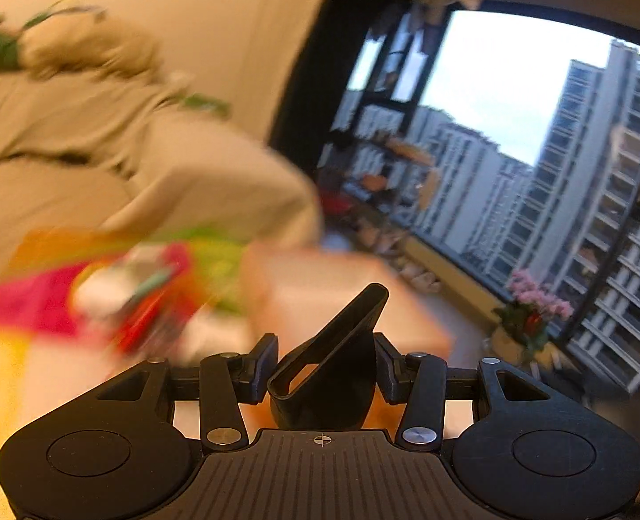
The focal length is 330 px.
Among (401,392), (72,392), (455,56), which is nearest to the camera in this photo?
(401,392)

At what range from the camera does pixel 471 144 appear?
2254 mm

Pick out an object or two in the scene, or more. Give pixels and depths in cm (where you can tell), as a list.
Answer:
- window (520,145)
- black plastic stand (334,366): 12.1 cm

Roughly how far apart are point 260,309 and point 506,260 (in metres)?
2.21

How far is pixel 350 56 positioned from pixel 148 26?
722 mm

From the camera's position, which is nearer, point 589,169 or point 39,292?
point 39,292

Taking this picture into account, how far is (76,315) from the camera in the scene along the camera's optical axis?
0.25 meters

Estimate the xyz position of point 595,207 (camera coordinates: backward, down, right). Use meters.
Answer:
(-1.524, -0.329, 1.735)

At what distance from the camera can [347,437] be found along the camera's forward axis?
0.199ft

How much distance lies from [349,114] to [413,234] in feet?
5.03

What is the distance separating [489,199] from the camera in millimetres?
2173

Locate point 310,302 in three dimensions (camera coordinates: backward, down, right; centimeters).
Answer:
(-43.9, 5.7, -1.3)

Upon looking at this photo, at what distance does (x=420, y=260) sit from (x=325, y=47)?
1838 millimetres

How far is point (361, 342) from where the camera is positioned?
12.9 cm

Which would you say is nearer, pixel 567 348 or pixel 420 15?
pixel 567 348

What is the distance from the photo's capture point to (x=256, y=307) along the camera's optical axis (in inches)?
13.37

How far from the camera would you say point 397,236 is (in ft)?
7.92

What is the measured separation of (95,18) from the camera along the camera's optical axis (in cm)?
58.6
